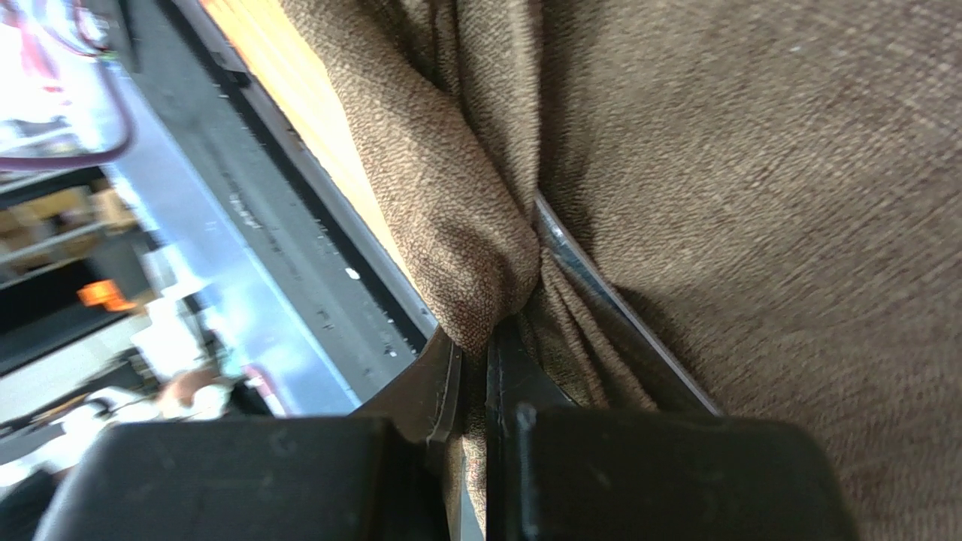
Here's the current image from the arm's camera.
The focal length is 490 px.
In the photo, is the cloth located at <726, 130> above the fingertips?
Yes
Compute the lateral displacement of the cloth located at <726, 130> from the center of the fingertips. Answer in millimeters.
Right by 43 mm
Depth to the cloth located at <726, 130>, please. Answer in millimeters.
81 mm
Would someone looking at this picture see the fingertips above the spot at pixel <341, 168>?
No
